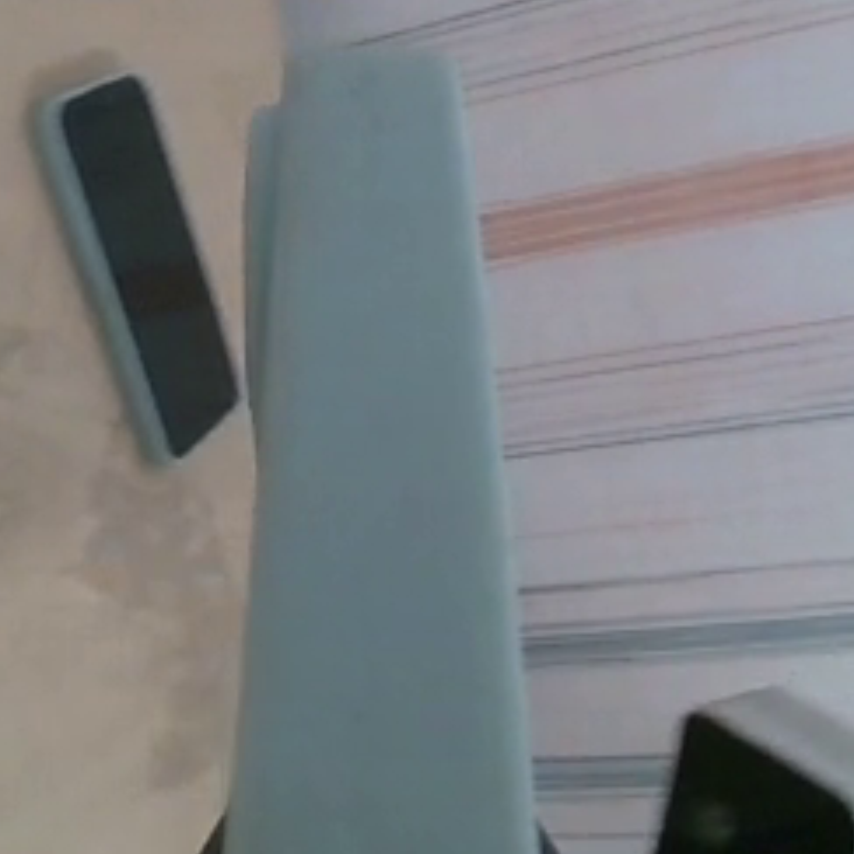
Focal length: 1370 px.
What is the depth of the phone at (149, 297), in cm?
53.7
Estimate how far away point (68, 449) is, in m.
0.49
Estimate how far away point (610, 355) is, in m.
0.72
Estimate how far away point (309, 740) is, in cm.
6.1
